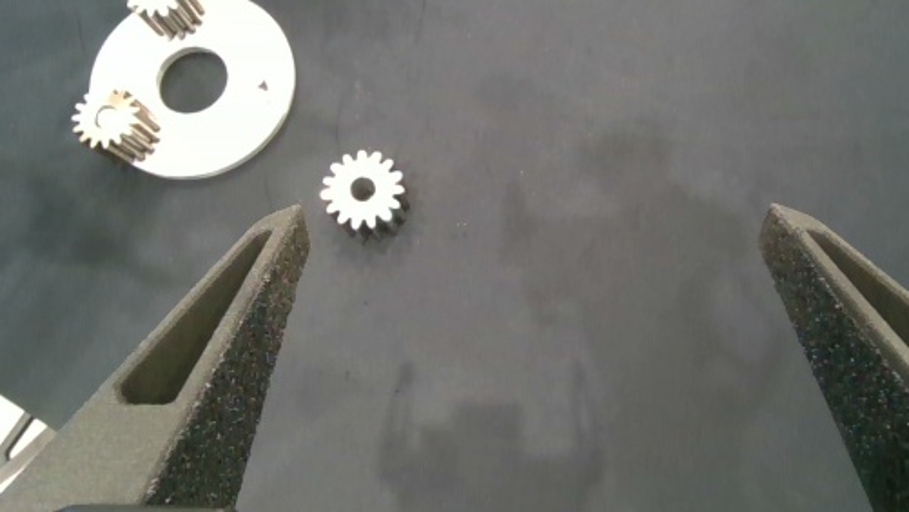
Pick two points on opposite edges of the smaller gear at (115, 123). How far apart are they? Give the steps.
Actual size ≈ 4.0 cm
Edge pixels: (105, 151), (128, 92)
Size in the image = sqrt((128 - 105)^2 + (151 - 92)^2) = 63 px
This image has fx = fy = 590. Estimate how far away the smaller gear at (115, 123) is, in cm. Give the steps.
Distance from the camera = focal length * actual size / size in the image = 590 * 4.0 / 63 = 37.5 cm
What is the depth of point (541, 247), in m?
0.379
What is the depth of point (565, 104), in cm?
40.0
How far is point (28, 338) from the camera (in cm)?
36.8
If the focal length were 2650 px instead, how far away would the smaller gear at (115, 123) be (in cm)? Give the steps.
Distance from the camera = focal length * actual size / size in the image = 2650 * 4.0 / 63 = 168.3 cm
